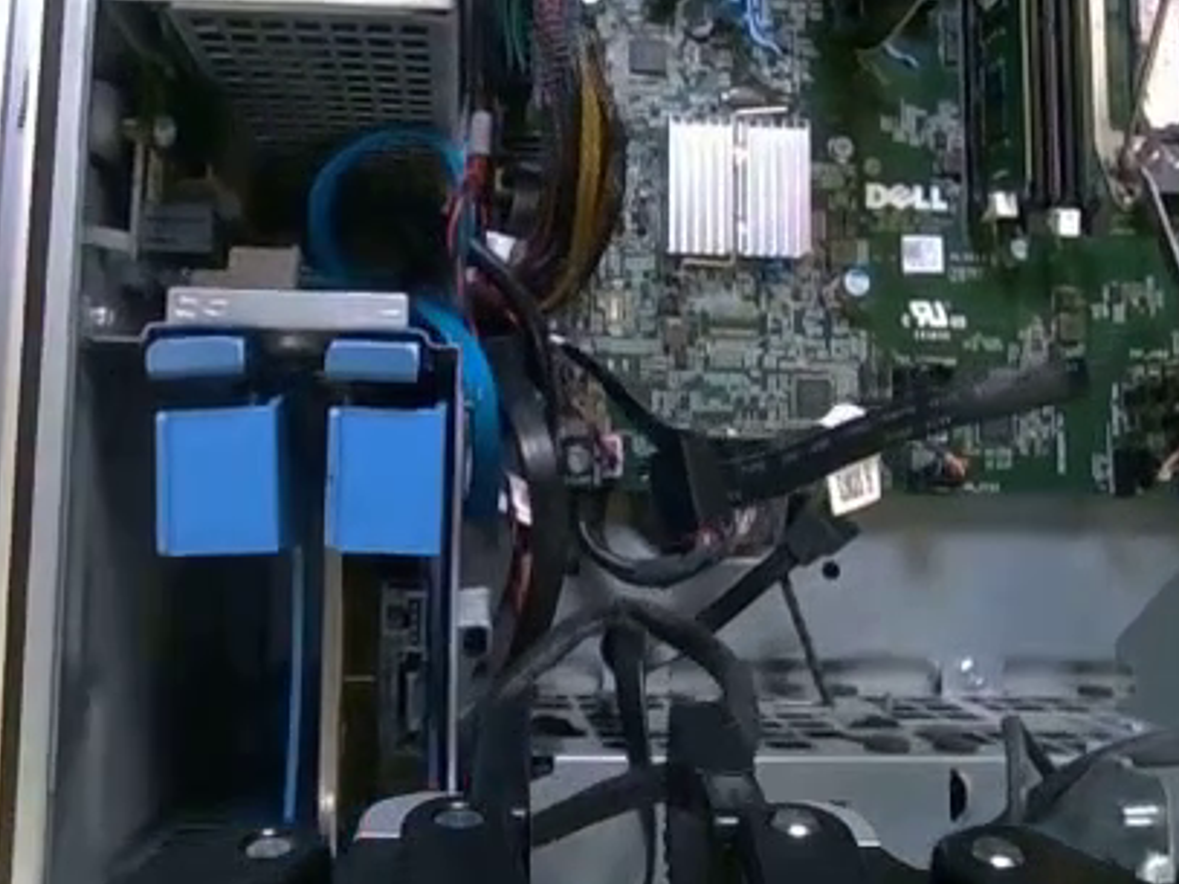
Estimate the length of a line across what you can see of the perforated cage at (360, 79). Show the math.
Actual size: about 5.2 cm
Endpoints: (206, 77), (455, 81)
Size in pixels = sqrt((455 - 206)^2 + (81 - 77)^2) = 249 px
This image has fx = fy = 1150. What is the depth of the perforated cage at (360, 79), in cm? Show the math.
Depth = focal length * actual size / size in pixels = 1150 * 5.2 / 249 = 24.0 cm
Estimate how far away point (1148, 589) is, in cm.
36.2
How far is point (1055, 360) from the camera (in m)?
0.354
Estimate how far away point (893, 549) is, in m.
0.360
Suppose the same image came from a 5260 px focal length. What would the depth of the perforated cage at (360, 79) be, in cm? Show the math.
Depth = focal length * actual size / size in pixels = 5260 * 5.2 / 249 = 109.8 cm
